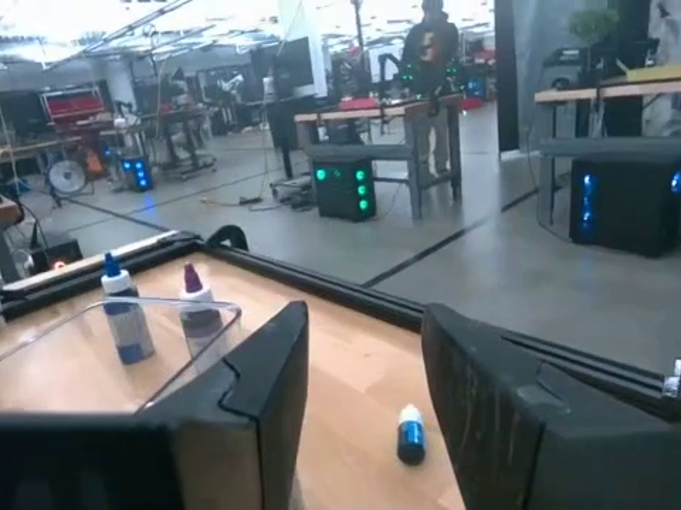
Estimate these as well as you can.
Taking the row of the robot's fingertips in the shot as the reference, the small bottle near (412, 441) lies below it.
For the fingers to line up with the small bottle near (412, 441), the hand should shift 52 mm right.
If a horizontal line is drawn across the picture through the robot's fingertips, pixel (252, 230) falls above it.
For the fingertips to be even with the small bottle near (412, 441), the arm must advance 144 mm.
